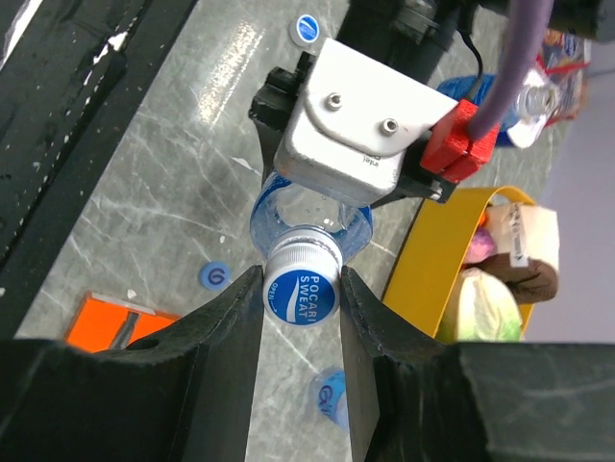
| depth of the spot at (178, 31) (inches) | 14 |
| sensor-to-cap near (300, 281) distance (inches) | 5 |
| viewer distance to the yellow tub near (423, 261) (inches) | 20 |
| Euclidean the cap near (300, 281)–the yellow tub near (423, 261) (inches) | 16 |
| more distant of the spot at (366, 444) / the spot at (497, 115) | spot at (497, 115) |
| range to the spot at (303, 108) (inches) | 5 |
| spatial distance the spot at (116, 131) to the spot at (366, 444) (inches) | 14 |
